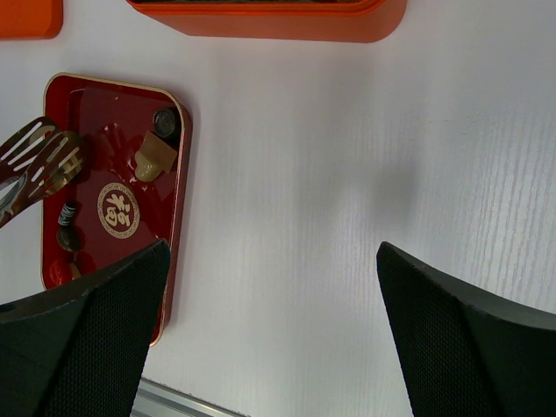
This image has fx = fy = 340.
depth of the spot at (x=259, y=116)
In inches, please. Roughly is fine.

11 in

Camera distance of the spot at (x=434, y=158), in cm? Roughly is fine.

22 cm

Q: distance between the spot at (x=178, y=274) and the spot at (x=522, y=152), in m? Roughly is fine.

0.29 m

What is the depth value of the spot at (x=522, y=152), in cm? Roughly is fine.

20 cm

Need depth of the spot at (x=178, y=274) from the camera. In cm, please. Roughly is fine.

32 cm

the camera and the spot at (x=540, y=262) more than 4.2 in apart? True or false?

True

